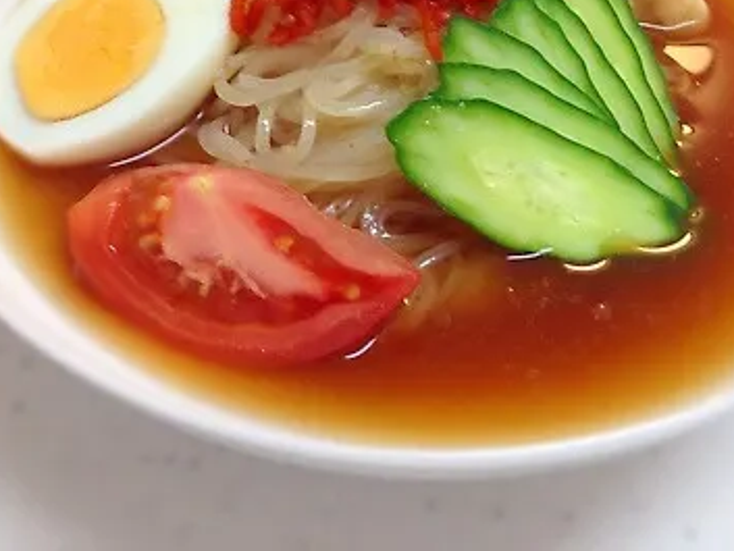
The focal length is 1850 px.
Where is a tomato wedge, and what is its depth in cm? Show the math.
Position in the image: (233, 265)
Opposite edges: (67, 223), (396, 306)
Span in the image = √((396 − 67)² + (306 − 223)²) = 339 px
Actual span ≈ 6.0 cm
Depth = focal length × actual span / span in the image = 1850 × 6.0 / 339 = 32.7 cm
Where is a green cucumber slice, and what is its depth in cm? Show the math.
Position in the image: (527, 184)
Opposite edges: (387, 127), (674, 240)
Span in the image = √((674 − 387)² + (240 − 127)²) = 308 px
Actual span ≈ 5.6 cm
Depth = focal length × actual span / span in the image = 1850 × 5.6 / 308 = 33.6 cm
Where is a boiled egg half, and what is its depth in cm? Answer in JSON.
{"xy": [115, 44], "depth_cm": 36.5}
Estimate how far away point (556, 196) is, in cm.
33.8
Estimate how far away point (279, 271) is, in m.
0.323
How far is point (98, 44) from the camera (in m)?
0.365
